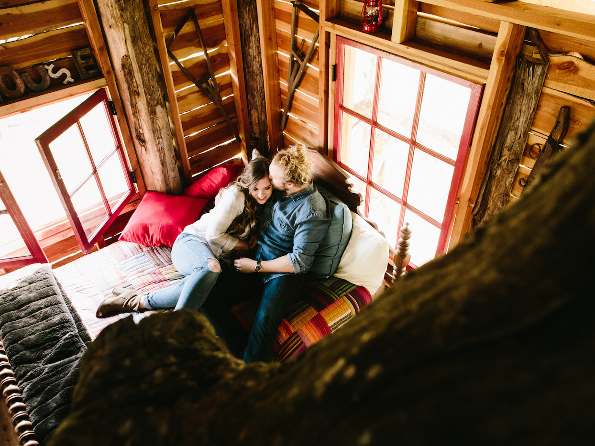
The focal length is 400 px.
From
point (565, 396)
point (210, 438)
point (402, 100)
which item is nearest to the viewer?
point (565, 396)

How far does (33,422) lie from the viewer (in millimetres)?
2039

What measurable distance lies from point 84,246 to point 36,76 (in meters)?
1.34

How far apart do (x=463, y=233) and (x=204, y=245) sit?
1701 mm

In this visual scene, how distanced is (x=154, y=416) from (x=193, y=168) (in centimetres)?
381

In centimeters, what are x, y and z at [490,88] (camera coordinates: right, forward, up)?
(96, 199, 67)

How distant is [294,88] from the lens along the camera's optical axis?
3541 millimetres

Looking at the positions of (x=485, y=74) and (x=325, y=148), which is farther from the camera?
(x=325, y=148)

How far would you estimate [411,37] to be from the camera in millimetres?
2347

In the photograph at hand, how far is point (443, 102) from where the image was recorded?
4.83 m

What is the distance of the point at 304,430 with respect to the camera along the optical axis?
1.20 feet

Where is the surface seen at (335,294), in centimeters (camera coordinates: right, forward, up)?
(26, 269, -48)

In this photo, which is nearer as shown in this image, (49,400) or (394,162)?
(49,400)

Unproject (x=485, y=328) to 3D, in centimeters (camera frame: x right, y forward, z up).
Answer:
(16, 34, -9)

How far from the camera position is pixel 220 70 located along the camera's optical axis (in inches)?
150

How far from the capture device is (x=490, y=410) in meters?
0.29

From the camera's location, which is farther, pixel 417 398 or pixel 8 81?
pixel 8 81

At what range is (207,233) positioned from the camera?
8.85 ft

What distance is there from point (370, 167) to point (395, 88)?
106 inches

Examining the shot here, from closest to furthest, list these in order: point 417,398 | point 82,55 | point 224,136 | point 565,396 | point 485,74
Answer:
point 565,396 < point 417,398 < point 485,74 < point 82,55 < point 224,136

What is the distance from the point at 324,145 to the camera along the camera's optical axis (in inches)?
134

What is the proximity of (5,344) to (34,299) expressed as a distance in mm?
328

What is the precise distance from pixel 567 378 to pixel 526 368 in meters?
0.03
